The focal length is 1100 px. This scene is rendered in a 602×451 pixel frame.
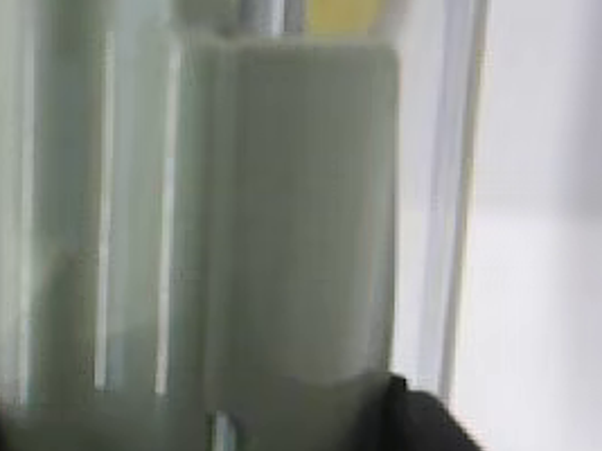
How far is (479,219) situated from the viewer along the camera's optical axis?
24.4 centimetres

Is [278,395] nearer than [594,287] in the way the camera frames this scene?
Yes

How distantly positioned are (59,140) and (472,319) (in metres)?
0.162

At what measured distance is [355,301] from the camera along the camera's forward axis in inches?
3.92

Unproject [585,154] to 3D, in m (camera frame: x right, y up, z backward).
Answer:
(0.056, 0.014, -0.227)

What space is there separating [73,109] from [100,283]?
0.016 metres

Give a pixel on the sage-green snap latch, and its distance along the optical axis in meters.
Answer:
(258, 337), 0.095 meters

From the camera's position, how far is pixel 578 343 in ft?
0.752

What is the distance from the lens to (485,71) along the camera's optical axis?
0.241 metres

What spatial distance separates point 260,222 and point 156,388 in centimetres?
1.7

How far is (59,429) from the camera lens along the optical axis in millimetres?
101

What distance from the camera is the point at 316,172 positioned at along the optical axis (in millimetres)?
95

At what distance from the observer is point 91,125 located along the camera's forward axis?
0.097 metres

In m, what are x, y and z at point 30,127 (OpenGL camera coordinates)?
(-0.024, 0.009, -0.098)

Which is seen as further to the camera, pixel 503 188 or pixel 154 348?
pixel 503 188

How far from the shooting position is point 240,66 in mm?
90

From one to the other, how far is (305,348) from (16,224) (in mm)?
29
